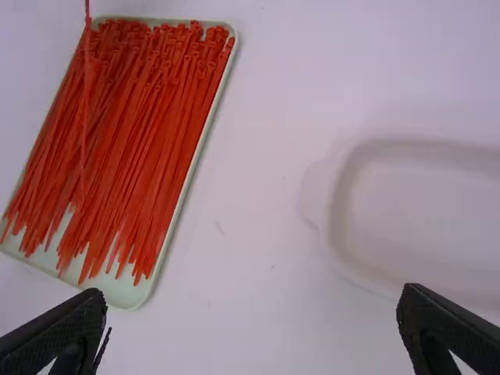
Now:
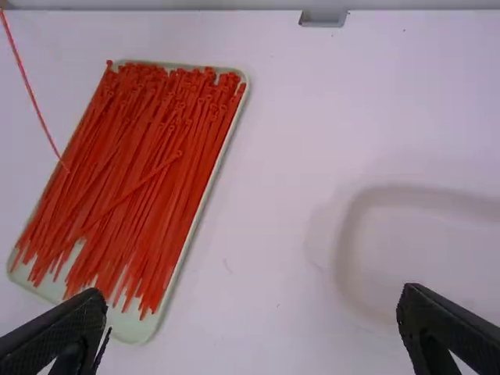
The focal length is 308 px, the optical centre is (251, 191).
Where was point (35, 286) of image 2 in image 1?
[27, 256]
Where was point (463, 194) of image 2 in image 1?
[463, 145]
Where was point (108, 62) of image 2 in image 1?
[86, 19]
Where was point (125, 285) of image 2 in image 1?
[117, 252]
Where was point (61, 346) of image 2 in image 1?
on the gripper
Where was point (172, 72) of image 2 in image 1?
[155, 28]
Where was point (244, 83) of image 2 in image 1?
[232, 38]
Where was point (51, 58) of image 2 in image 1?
[25, 17]
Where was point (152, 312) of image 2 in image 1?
[146, 277]
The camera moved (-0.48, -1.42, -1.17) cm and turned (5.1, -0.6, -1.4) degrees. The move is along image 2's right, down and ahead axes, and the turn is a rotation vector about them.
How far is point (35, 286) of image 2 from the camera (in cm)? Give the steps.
In image 1: (27, 256)
Lens distortion: small
Without the rotation = (27, 256) rotated by (-5.1, 0.6, 1.4) degrees = (25, 279)
Shift in x = 25 - 35 = -10 px
Pixels from centre = 25 - 251 = -226 px
Depth = (focal length * move right - pixels from centre * move ahead) / shift = (308 * (-0.48) - (-226) * (-1.17)) / (-10) = (-147.84 - 264.42) / (-10) = -412.26 / (-10) = 41.2 cm
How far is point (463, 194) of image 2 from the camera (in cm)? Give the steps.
In image 1: (463, 145)
Lens distortion: small
Without the rotation = (463, 145) rotated by (-5.1, 0.6, 1.4) degrees = (467, 178)
Shift in y = 178 - 194 = -16 px
Pixels from centre = 178 - 191 = -13 px
Depth = (focal length * move down - pixels from centre * move ahead) / shift = (308 * (-1.42) - (-13) * (-1.17)) / (-16) = (-437.36 - 15.21) / (-16) = -452.57 / (-16) = 28.3 cm
